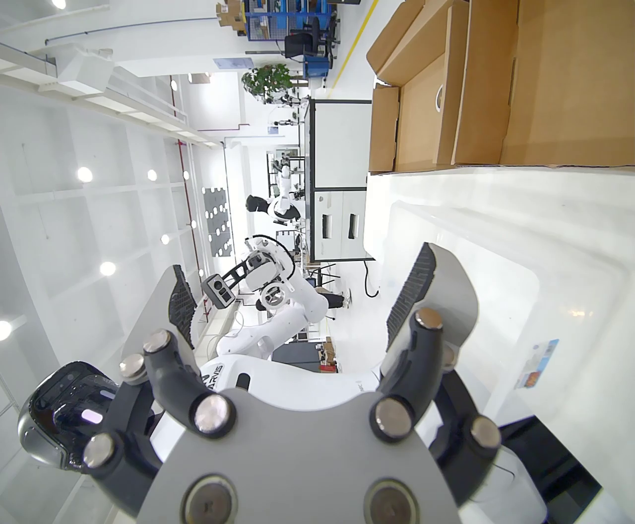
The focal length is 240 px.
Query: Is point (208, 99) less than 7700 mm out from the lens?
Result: Yes.
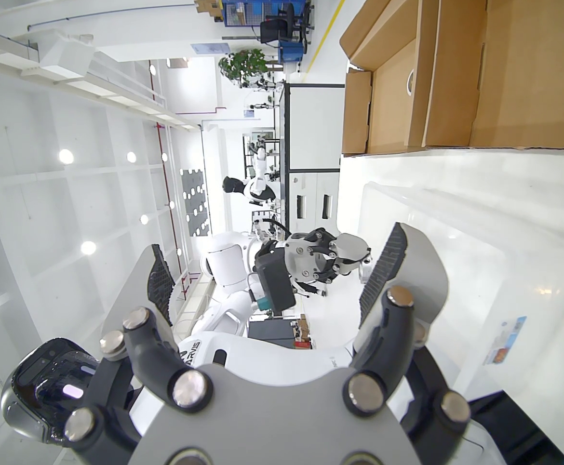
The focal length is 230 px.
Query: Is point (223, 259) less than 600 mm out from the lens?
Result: Yes.
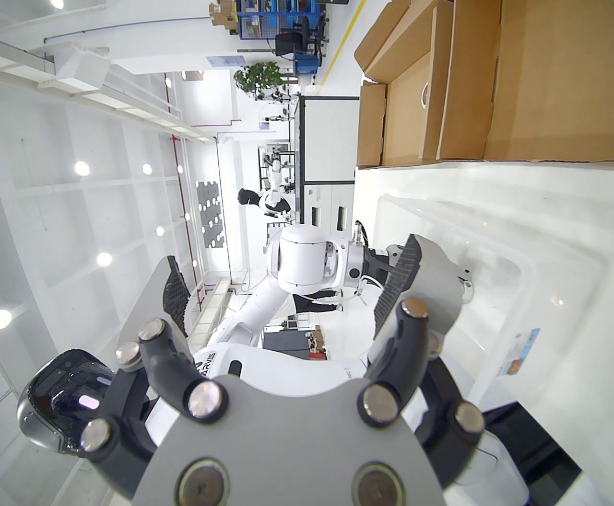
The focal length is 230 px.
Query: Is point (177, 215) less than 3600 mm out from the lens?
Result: No.
